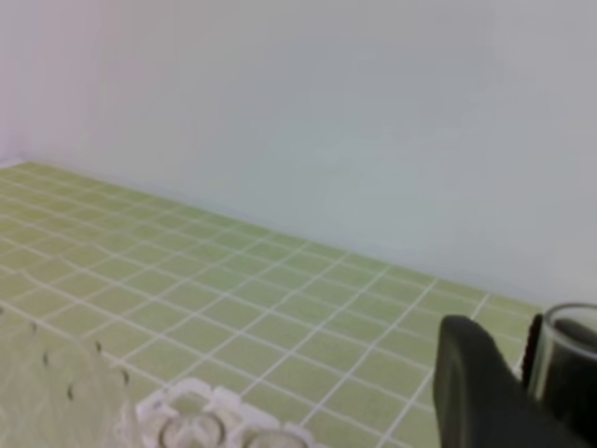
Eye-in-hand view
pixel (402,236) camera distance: 55.4 cm
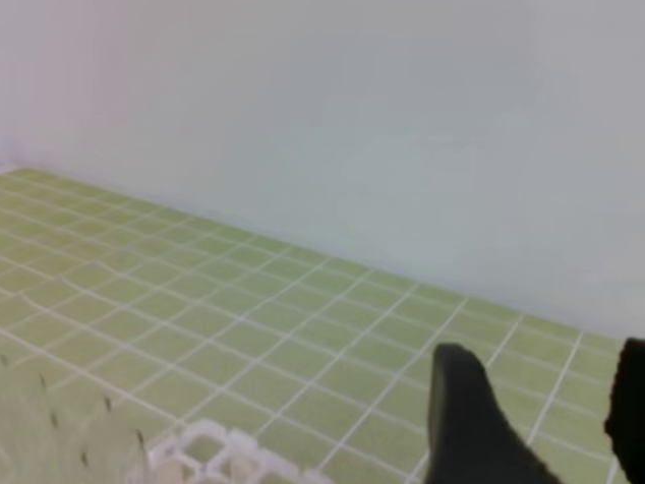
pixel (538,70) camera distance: 46.4 cm
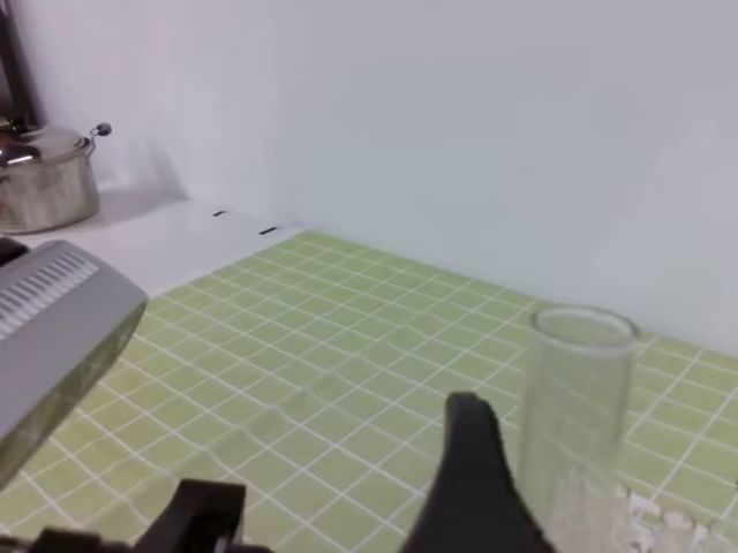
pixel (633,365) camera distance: 67.6 cm
